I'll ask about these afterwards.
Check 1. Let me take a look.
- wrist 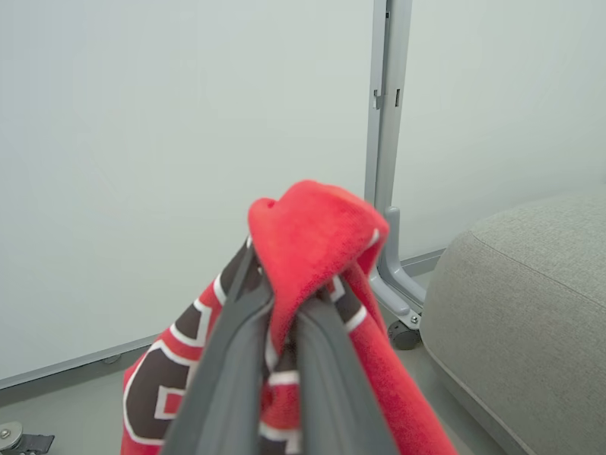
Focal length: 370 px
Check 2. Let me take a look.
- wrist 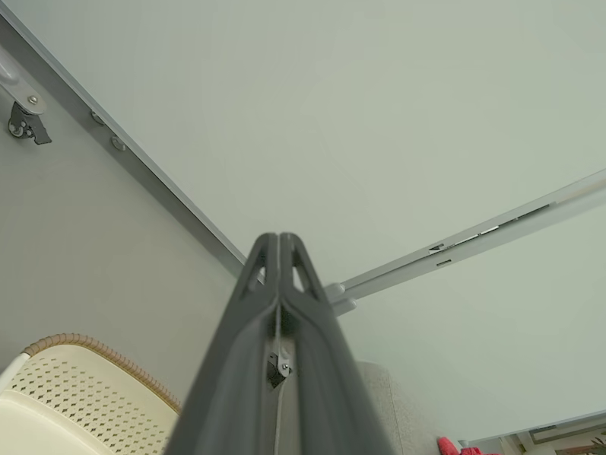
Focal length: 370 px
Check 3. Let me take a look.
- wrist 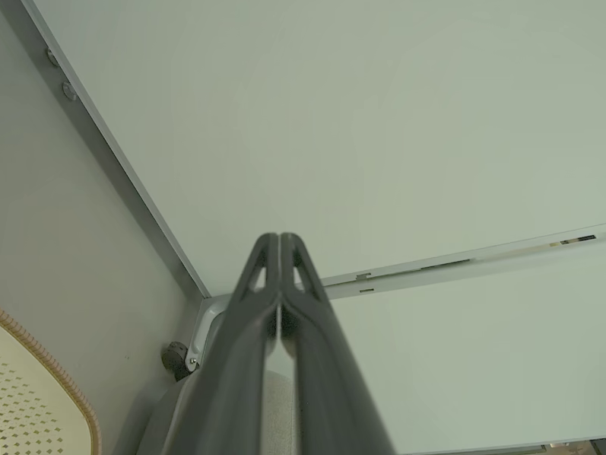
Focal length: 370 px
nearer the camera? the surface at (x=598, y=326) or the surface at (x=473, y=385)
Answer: surface at (x=598, y=326)
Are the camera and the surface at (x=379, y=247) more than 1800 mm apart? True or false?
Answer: False
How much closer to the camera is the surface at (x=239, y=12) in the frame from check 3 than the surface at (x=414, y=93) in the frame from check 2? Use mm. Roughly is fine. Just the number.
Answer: 101
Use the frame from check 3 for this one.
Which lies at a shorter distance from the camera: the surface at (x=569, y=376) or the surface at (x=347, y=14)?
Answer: surface at (x=347, y=14)
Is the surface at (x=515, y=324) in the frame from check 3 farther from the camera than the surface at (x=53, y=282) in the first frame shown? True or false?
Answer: True
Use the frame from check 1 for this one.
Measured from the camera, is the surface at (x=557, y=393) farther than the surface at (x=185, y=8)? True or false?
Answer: False
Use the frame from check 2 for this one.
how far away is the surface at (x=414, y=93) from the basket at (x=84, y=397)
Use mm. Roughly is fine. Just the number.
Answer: 697
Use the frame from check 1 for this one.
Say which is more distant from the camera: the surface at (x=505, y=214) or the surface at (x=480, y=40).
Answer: surface at (x=480, y=40)
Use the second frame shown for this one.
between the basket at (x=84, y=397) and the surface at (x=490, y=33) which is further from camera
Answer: surface at (x=490, y=33)
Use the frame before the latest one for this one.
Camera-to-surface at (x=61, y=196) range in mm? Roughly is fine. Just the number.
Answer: 609
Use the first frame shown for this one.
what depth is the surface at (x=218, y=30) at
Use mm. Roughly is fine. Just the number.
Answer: 563
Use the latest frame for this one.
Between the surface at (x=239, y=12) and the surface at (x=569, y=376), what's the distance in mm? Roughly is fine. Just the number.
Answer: 1325
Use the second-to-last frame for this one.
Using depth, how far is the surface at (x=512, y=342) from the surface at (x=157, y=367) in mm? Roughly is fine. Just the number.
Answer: 967
